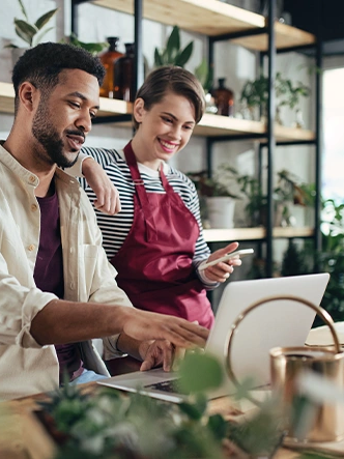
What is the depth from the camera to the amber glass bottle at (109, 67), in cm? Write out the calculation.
Opposite edges: (116, 36), (100, 96)
Real span across the line of sight: about 27.6 cm
Span in the image = sqrt((116 - 100)^2 + (96 - 36)^2) = 62 px
Focal length: about 630 px
Distance = focal length * real span / span in the image = 630 * 27.6 / 62 = 280.5 cm
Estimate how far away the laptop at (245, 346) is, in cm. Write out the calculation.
Opposite edges: (99, 382), (328, 275)
Real span across the line of sight: about 42.0 cm
Span in the image = sqrt((328 - 99)^2 + (382 - 275)^2) = 253 px
Distance = focal length * real span / span in the image = 630 * 42.0 / 253 = 104.6 cm
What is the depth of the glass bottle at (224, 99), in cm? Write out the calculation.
Opposite edges: (218, 78), (230, 115)
Real span across the line of sight: about 20.9 cm
Span in the image = sqrt((230 - 218)^2 + (115 - 78)^2) = 39 px
Distance = focal length * real span / span in the image = 630 * 20.9 / 39 = 337.6 cm
